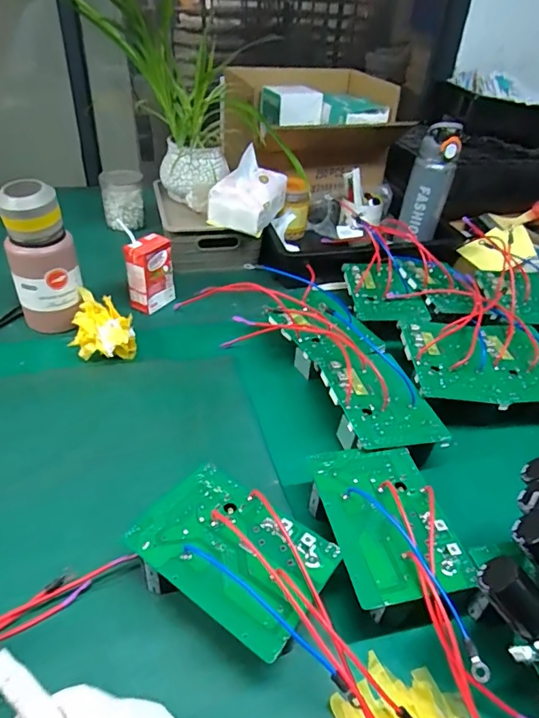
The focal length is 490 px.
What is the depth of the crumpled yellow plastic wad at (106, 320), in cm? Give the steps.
Endpoints: (85, 287), (85, 361)
True size ≈ 10.4 cm
Size in pixels = 361 - 287 = 74 px
Distance from the camera = focal length · true size / size in pixels = 490 · 10.4 / 74 = 68.9 cm
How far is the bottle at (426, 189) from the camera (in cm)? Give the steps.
Endpoints: (458, 122), (418, 241)
True size ≈ 22.8 cm
Size in pixels = √((458 - 418)² + (241 - 122)²) = 126 px
Distance from the camera = focal length · true size / size in pixels = 490 · 22.8 / 126 = 88.7 cm
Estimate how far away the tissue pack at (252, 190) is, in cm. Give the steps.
Endpoints: (271, 170), (220, 228)
True size ≈ 13.5 cm
Size in pixels = √((271 - 220)² + (228 - 170)²) = 77 px
Distance from the camera = focal length · true size / size in pixels = 490 · 13.5 / 77 = 85.9 cm
